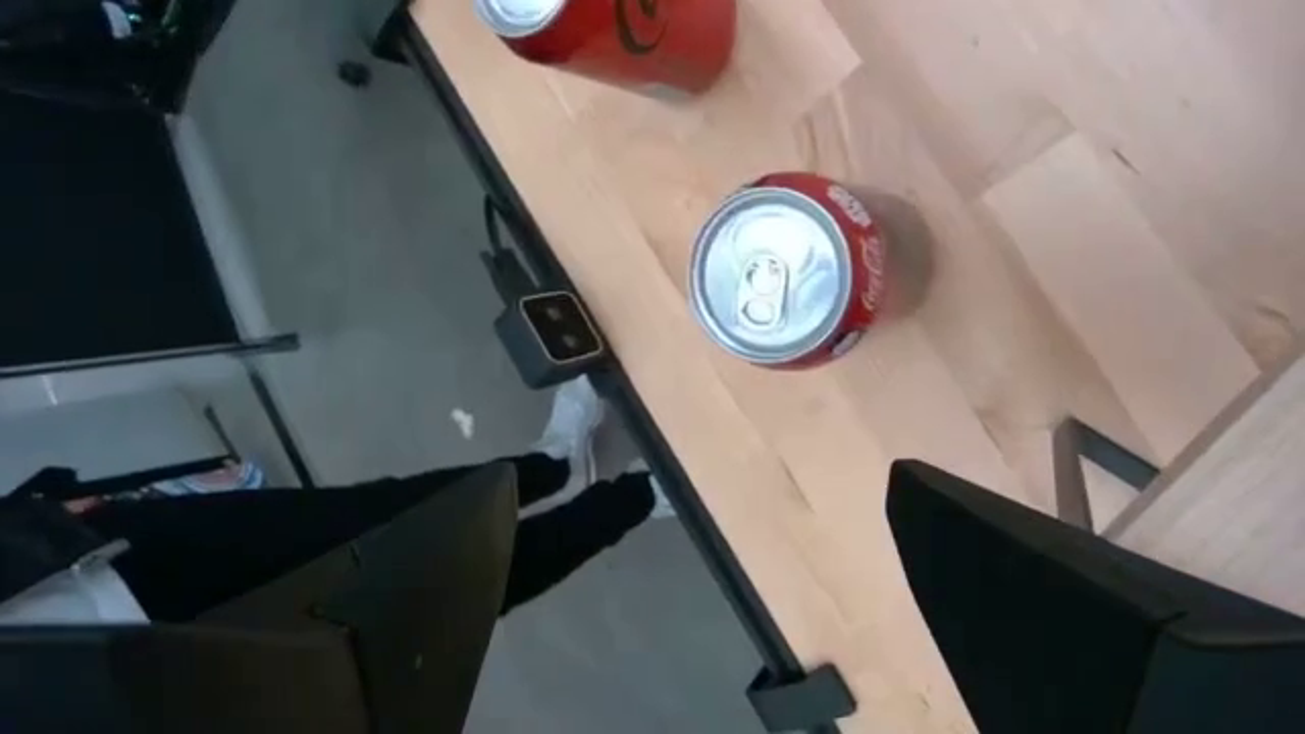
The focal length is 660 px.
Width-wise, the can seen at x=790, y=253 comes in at 60 millimetres.
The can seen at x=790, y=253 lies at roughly 199 millimetres from the camera.
